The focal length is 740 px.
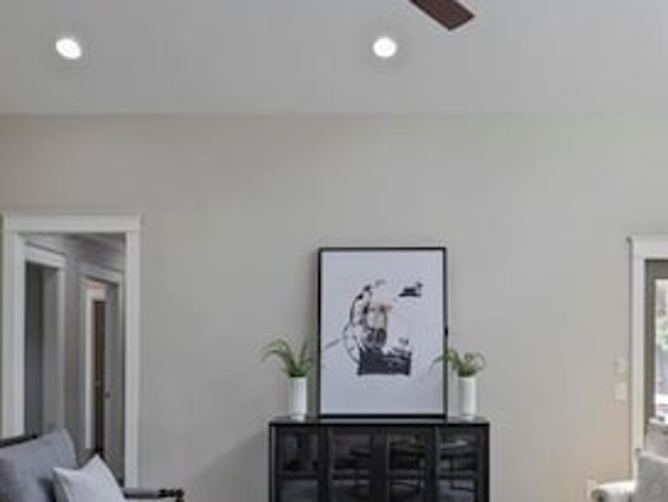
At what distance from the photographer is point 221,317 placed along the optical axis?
5323 millimetres

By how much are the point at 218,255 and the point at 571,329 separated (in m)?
2.56

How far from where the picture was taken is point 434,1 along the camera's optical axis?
3.10 m

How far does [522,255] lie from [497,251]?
18 cm

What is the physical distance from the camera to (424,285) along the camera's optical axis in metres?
5.17

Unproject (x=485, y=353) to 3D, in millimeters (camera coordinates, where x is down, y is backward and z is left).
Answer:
(736, -5102, -1083)

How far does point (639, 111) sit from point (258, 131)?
2.70 metres

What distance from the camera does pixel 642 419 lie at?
4973 millimetres

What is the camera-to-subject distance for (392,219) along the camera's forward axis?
17.4ft

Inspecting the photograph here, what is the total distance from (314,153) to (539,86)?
162cm

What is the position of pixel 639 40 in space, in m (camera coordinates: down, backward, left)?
(-1.31, -4.74, -1.95)

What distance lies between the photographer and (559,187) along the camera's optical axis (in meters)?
5.23

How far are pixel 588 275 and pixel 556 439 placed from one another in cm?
118

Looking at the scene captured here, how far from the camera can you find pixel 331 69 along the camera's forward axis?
5111 millimetres

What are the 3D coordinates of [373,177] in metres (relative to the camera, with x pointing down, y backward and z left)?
(-0.50, -5.35, -0.30)

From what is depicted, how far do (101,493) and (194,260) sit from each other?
2116 millimetres

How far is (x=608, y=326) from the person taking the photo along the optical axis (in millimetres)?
5064

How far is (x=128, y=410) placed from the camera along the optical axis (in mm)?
5313
